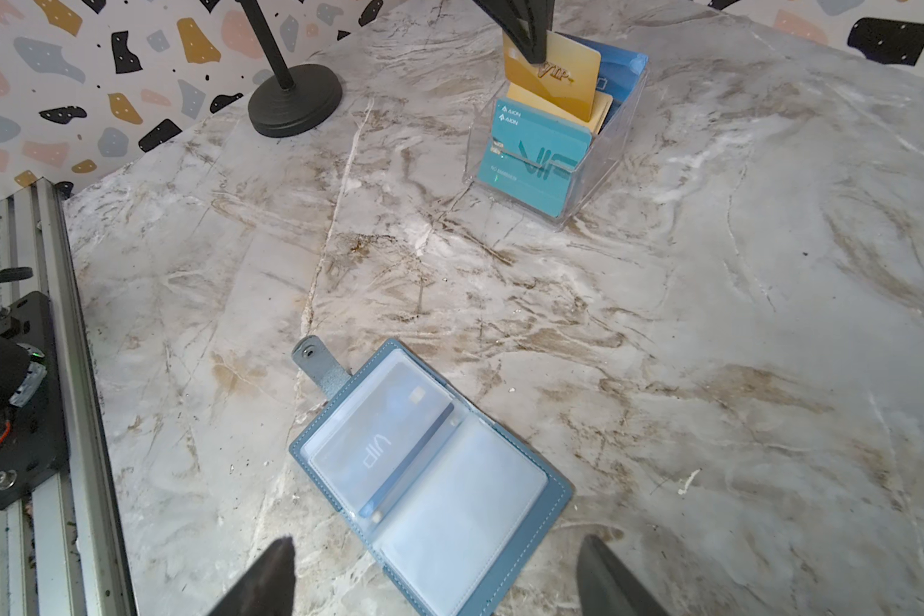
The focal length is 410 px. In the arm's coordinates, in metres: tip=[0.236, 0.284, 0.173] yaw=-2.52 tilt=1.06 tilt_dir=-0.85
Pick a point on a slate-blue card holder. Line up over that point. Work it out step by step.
Slate-blue card holder: pixel (498, 572)
Going straight down, the gripper lands at: (483, 589)
Error right in the picture ≈ 0.009 m
Error up in the picture ≈ 0.009 m
Picture right, in the arm's axes = (cos(yaw), sin(yaw)) = (cos(-2.52), sin(-2.52)) = (-0.813, -0.582)
Picture up, in the arm's axes = (-sin(yaw), cos(yaw)) = (0.582, -0.813)
Move = error right × picture right + error up × picture up = 0.009 × (-0.813, -0.582) + 0.009 × (0.582, -0.813) = (-0.002, -0.013) m
New position = tip + move = (0.236, 0.284) + (-0.002, -0.013) = (0.234, 0.271) m
Distance to move = √((-0.002)² + (-0.013)²) = 0.013 m
Lined up before the move (within 0.02 m)? 0.013 < 0.02, so yes
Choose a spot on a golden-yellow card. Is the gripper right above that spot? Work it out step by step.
Golden-yellow card: pixel (568, 76)
Going straight down, the gripper lands at: (483, 589)
Error right in the picture ≈ 0.092 m
Error up in the picture ≈ 0.299 m
Picture right, in the arm's axes = (cos(yaw), sin(yaw)) = (cos(-2.52), sin(-2.52)) = (-0.813, -0.582)
Picture up, in the arm's axes = (-sin(yaw), cos(yaw)) = (0.582, -0.813)
Move = error right × picture right + error up × picture up = 0.092 × (-0.813, -0.582) + 0.299 × (0.582, -0.813) = (0.099, -0.297) m
New position = tip + move = (0.236, 0.284) + (0.099, -0.297) = (0.335, -0.013) m
Distance to move = √(0.099² + (-0.297)²) = 0.313 m
Lined up (within 0.02 m)? 0.313 ≥ 0.02, so no
